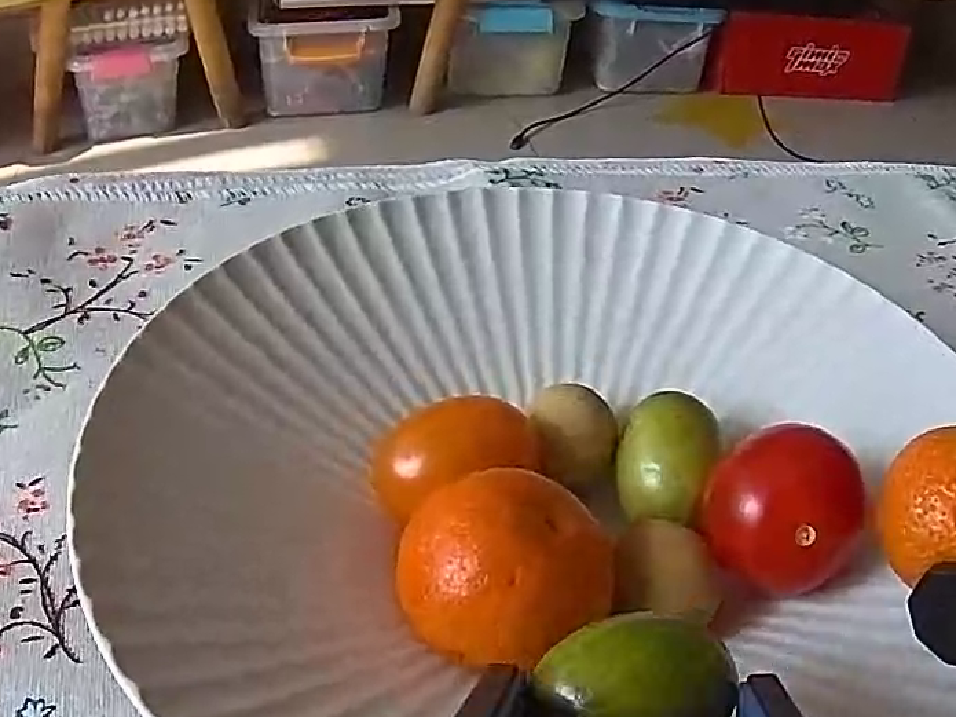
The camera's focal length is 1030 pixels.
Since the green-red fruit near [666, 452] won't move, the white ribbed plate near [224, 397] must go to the right in the image to meet it.
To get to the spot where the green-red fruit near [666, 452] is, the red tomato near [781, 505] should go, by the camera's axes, 2.2 centimetres left, 1.1 centimetres up and 2.4 centimetres forward.
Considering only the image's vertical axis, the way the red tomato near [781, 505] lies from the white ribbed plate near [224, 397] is down.
